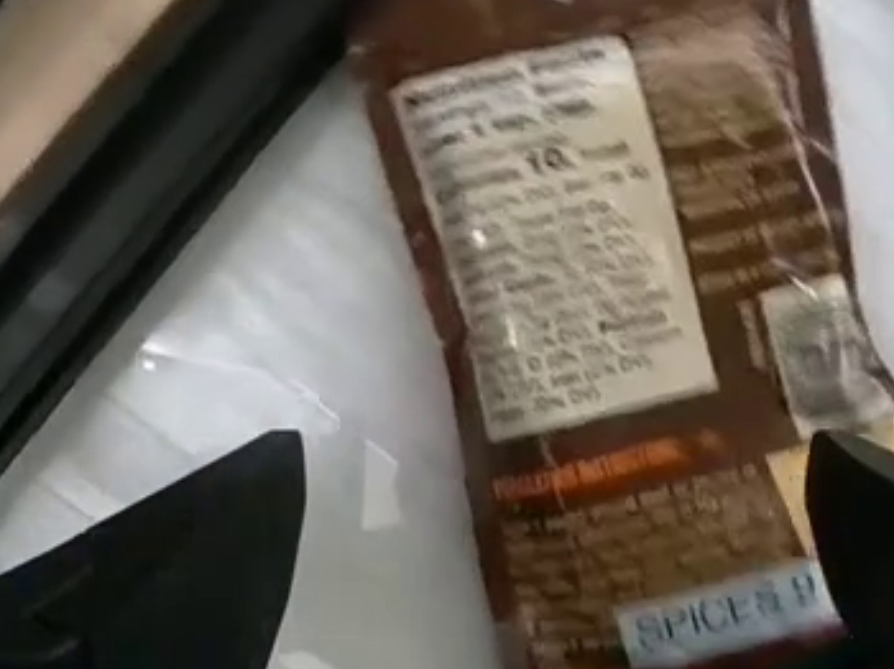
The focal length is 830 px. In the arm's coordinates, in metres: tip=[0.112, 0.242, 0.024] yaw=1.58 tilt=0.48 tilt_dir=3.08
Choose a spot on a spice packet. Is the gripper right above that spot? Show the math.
Spice packet: pixel (624, 323)
Spot straight below the gripper: (546, 468)
Error right in the picture ≈ 0.013 m
Error up in the picture ≈ 0.024 m
Picture right, in the arm's axes = (cos(yaw), sin(yaw)) = (cos(1.58), sin(1.58)) = (-0.009, 1.000)
Picture up, in the arm's axes = (-sin(yaw), cos(yaw)) = (-1.000, -0.009)
Move = error right × picture right + error up × picture up = 0.013 × (-0.009, 1.000) + 0.024 × (-1.000, -0.009) = (-0.024, 0.013) m
New position = tip + move = (0.112, 0.242) + (-0.024, 0.013) = (0.088, 0.255) m
Length of the move = √((-0.024)² + 0.013²) = 0.027 m
Lined up (within 0.02 m)? 0.027 ≥ 0.02, so no
